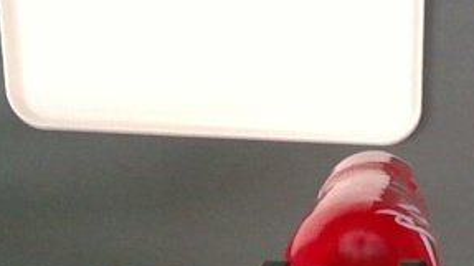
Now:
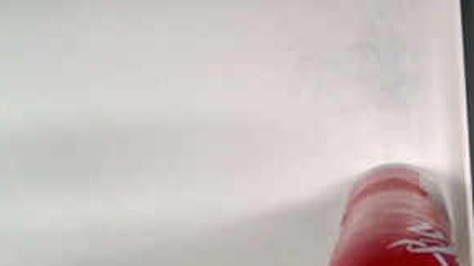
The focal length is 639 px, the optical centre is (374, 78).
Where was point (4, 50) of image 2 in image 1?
out of view
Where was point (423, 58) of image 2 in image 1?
out of view
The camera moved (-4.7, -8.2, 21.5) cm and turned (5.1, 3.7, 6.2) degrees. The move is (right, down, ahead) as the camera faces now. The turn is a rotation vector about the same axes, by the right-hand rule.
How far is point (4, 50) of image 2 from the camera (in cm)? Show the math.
In image 1: out of view, so can't triangulate
Depth ~ 32.4 cm
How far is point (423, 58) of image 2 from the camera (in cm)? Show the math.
In image 1: out of view, so can't triangulate
Depth ~ 32.0 cm
